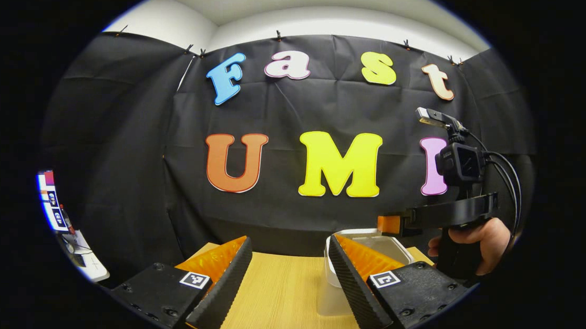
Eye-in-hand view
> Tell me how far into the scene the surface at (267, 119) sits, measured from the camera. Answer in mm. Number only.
687
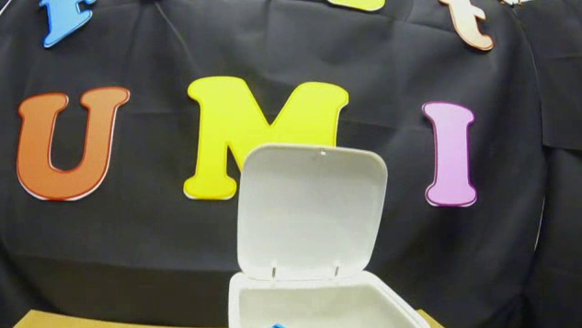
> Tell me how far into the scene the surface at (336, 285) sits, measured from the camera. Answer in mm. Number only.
341
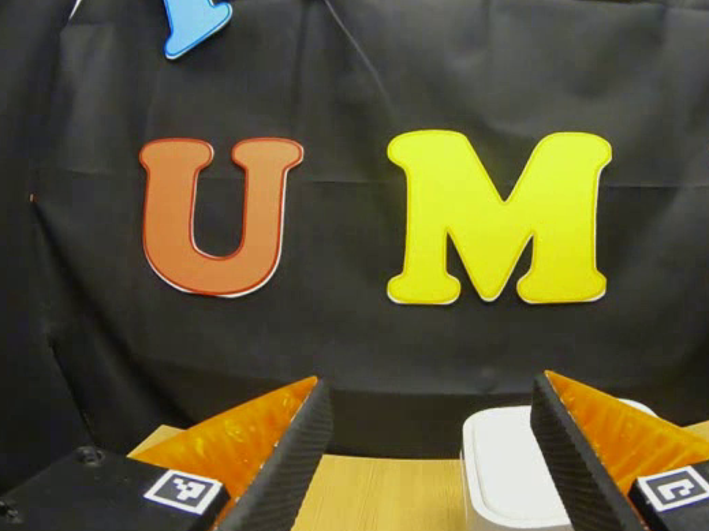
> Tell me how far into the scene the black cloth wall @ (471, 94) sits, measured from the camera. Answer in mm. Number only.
585
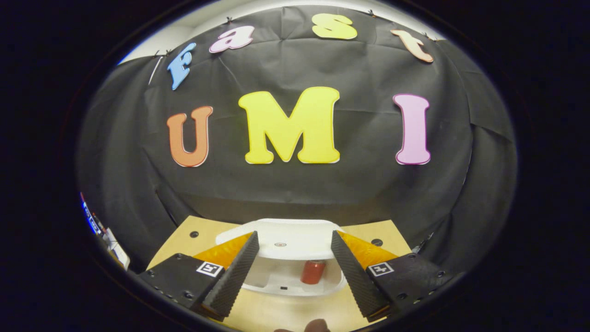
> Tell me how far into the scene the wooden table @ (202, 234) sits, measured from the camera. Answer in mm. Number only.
537
